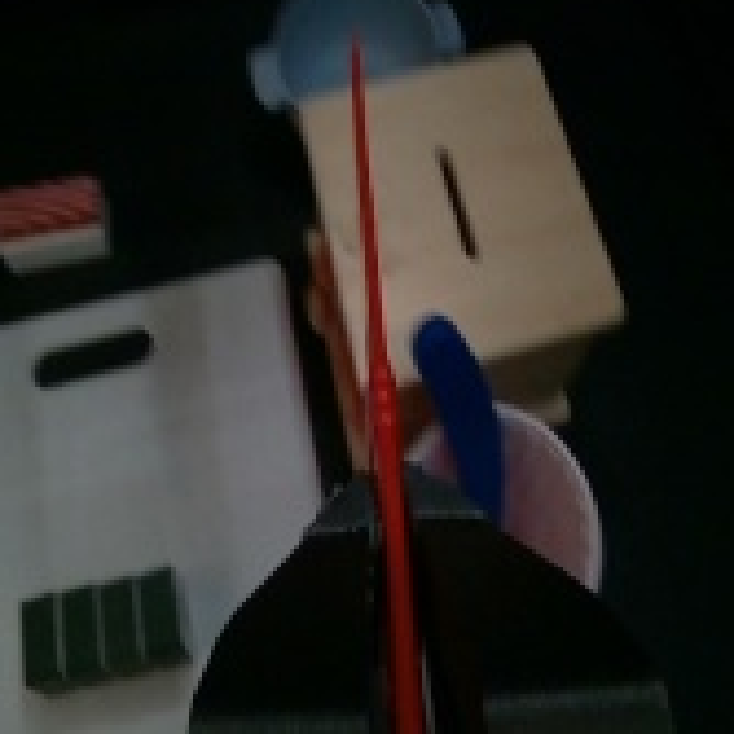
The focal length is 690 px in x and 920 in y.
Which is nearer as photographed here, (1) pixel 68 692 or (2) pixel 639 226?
(1) pixel 68 692

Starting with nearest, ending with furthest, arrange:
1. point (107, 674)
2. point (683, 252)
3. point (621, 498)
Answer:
point (107, 674) → point (621, 498) → point (683, 252)

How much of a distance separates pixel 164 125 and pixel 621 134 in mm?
392

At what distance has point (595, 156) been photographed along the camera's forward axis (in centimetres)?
59.6

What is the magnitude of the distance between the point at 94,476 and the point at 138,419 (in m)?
0.040

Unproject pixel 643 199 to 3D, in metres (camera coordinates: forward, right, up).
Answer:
(0.579, 0.230, 0.103)

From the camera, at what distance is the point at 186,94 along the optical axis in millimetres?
597

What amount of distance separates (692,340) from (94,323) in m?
0.442

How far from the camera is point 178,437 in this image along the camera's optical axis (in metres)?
0.460

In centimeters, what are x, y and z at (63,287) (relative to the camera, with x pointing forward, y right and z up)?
(50.7, -22.4, 4.4)

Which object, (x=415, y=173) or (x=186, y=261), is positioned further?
(x=186, y=261)

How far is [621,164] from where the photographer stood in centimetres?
59.4

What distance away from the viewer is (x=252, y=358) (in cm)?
48.9

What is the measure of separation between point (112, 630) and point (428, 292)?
0.225 m

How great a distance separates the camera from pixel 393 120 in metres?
0.435

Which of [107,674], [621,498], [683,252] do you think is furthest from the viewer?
[683,252]

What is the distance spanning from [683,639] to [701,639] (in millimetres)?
12

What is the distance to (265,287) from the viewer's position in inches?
20.16

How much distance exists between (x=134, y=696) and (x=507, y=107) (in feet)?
1.157

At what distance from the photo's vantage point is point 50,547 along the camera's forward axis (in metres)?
0.424

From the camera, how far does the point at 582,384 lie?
19.53 inches

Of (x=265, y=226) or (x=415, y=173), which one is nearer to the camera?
(x=415, y=173)

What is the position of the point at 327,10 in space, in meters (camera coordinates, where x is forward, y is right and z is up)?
(0.566, -0.032, 0.214)
